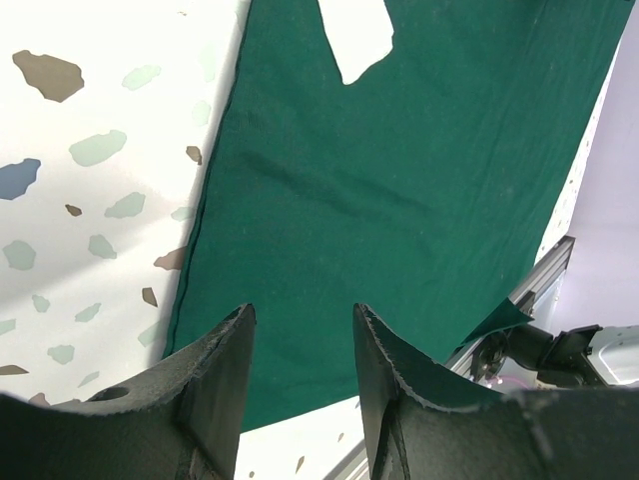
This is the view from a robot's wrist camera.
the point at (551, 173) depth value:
546 mm
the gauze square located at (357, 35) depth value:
212 mm
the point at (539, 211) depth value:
564 mm
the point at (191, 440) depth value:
70 mm
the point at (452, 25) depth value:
271 mm
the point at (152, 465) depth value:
55 mm
